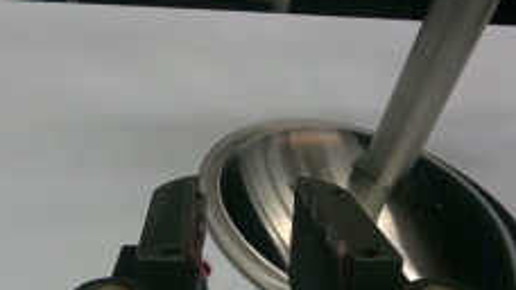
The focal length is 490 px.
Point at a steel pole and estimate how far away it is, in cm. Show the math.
Location: (435, 57)
Opposite edges: (408, 54), (459, 79)
Size in pixels = sqrt((459 - 408)**2 + (79 - 54)**2) = 57 px
Real size ~ 1.9 cm
Distance from the camera = focal length * real size / size in pixels = 490 * 1.9 / 57 = 16.3 cm
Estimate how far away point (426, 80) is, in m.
0.168
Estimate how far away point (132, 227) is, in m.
0.181
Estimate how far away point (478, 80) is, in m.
0.369
